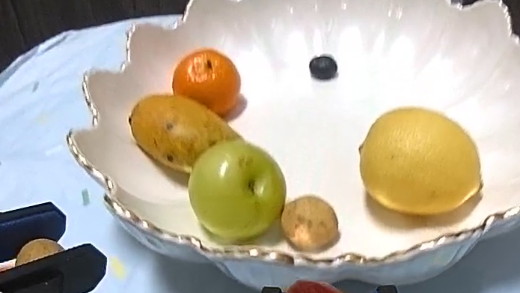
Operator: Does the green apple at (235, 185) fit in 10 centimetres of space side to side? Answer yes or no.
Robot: Yes.
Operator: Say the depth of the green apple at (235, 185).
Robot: 0.208 metres or so.
